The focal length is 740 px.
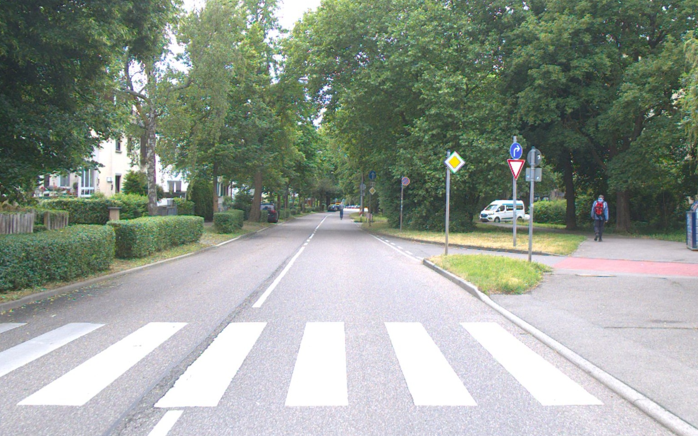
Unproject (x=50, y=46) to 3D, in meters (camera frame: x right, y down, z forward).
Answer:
(-5.33, -2.93, 13.38)

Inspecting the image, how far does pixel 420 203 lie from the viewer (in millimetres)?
43279

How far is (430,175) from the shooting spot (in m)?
38.0

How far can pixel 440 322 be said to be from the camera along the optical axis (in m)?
9.73

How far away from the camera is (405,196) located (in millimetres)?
43790

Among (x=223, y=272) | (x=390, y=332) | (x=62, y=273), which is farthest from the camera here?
(x=223, y=272)

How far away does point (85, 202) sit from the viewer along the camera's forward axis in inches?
1404

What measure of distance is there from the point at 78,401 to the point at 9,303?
5607 mm

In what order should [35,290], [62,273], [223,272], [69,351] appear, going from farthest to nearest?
[223,272] → [62,273] → [35,290] → [69,351]

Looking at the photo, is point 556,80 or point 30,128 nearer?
point 30,128

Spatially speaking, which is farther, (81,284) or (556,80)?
(556,80)

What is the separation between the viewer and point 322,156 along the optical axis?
7911cm

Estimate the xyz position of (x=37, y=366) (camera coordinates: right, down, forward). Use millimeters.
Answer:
(-2937, 1332, 7126)

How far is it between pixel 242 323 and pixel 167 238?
1417 cm

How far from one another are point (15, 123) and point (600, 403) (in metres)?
10.6

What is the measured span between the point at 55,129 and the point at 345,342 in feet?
23.8

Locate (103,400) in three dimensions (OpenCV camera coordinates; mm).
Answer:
(-1901, 1349, 5834)

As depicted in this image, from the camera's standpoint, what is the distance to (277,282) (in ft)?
48.6

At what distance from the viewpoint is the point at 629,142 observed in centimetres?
3937

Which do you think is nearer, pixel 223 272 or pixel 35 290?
pixel 35 290

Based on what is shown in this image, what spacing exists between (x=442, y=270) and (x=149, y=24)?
805 cm

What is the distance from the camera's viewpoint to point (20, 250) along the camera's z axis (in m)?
11.5

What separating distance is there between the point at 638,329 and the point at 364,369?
3801mm
